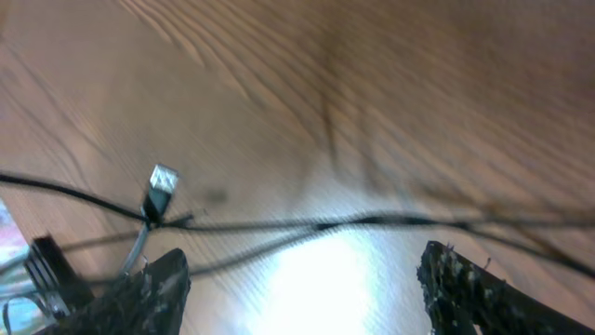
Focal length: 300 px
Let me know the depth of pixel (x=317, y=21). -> 26.7 centimeters.
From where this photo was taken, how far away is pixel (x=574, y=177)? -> 18.8 centimeters.
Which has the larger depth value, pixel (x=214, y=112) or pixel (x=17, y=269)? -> Pixel (x=17, y=269).
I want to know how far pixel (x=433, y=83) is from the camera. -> 22.4 centimeters.
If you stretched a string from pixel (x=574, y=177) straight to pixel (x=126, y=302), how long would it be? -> 24.6 centimeters.
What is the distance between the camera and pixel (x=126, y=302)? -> 6.6 centimeters.
